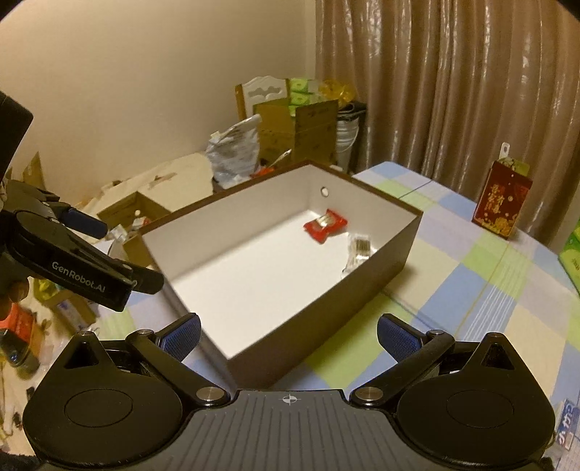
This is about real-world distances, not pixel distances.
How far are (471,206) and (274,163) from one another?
3.133 ft

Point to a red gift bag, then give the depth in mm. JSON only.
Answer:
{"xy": [501, 199], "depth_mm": 468}

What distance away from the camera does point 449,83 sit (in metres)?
1.104

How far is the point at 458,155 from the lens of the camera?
1343 mm

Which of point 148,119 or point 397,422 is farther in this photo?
point 148,119

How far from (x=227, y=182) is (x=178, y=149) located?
0.703 metres

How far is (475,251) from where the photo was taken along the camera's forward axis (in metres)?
0.478

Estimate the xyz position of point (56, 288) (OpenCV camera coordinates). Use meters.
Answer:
(-0.657, 0.112, 0.567)

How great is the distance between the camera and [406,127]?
1472 millimetres

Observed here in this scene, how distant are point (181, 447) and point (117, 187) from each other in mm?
1730

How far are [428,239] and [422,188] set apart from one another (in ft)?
0.784

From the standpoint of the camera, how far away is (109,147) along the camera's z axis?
4.276 feet

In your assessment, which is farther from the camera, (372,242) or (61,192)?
(61,192)

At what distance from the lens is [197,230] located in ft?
1.353

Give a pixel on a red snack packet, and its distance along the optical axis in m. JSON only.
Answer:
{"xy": [325, 225], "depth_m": 0.510}

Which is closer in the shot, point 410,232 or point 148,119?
point 410,232

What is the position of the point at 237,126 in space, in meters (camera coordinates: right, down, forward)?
(-0.216, -0.563, 1.144)

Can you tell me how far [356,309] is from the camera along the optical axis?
36.8cm

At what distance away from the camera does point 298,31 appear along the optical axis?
5.174 feet
